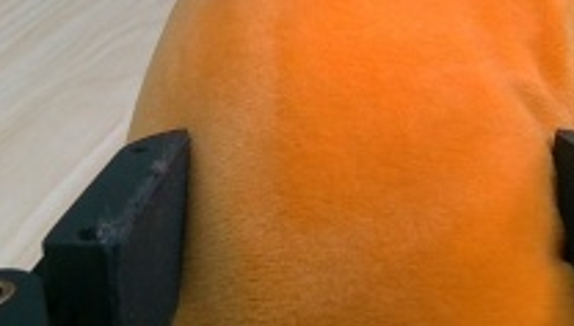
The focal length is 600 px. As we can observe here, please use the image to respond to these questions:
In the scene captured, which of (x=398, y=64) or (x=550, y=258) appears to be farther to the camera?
(x=398, y=64)

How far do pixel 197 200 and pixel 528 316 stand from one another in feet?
0.16

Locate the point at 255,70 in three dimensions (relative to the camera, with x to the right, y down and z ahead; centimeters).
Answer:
(-0.5, -1.5, 9.6)

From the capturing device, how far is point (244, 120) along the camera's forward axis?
90mm

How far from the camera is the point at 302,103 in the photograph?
0.09m

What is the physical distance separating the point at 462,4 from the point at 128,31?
0.538 ft

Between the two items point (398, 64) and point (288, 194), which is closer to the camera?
point (288, 194)

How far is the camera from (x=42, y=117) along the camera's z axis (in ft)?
0.69

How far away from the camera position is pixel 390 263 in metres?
0.08

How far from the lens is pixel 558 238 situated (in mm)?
87

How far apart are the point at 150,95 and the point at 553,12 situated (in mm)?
72

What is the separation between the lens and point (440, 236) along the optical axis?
8.1 centimetres

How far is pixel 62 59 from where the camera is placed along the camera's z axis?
0.23 metres

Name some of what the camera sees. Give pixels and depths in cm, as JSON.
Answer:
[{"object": "orange plush ball", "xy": [409, 200], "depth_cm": 8.3}]

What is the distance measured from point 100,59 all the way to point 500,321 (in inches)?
7.55

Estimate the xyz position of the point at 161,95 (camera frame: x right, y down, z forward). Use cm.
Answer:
(-2.2, -1.2, 10.5)

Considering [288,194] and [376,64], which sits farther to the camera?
[376,64]

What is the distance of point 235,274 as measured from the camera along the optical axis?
84mm
